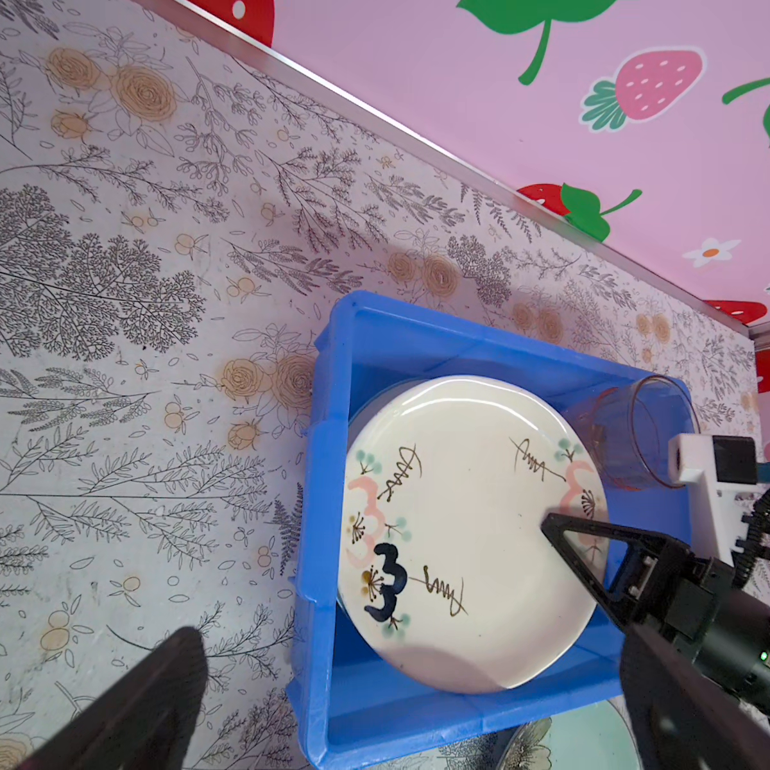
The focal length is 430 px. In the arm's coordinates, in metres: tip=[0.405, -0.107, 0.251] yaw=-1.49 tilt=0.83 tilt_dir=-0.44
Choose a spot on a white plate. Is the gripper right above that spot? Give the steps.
White plate: at (462, 595)
Spot straight below the gripper: (246, 559)
Gap right in the image ~ 0.135 m
Gap up in the image ~ -0.025 m
Image right, in the arm's axes = (cos(yaw), sin(yaw)) = (cos(-1.49), sin(-1.49)) = (0.081, -0.997)
Image up, in the arm's axes = (-sin(yaw), cos(yaw)) = (0.997, 0.081)
Move = gap right * image right + gap up * image up = 0.135 * (0.081, -0.997) + (-0.025) * (0.997, 0.081) = (-0.014, -0.137) m
Goal = tip + move = (0.405, -0.107) + (-0.014, -0.137) = (0.391, -0.244) m
Distance to move = sqrt((-0.014)**2 + (-0.137)**2) = 0.138 m
Lined up (within 0.02 m)? 0.138 >= 0.02, so no
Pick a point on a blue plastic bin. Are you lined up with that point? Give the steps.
Blue plastic bin: at (372, 717)
Spot straight below the gripper: (246, 559)
Gap right in the image ~ 0.064 m
Gap up in the image ~ -0.078 m
Image right, in the arm's axes = (cos(yaw), sin(yaw)) = (cos(-1.49), sin(-1.49)) = (0.081, -0.997)
Image up, in the arm's axes = (-sin(yaw), cos(yaw)) = (0.997, 0.081)
Move = gap right * image right + gap up * image up = 0.064 * (0.081, -0.997) + (-0.078) * (0.997, 0.081) = (-0.073, -0.070) m
Goal = tip + move = (0.405, -0.107) + (-0.073, -0.070) = (0.332, -0.177) m
Distance to move = sqrt((-0.073)**2 + (-0.070)**2) = 0.101 m
Lined up (within 0.02 m)? 0.101 >= 0.02, so no
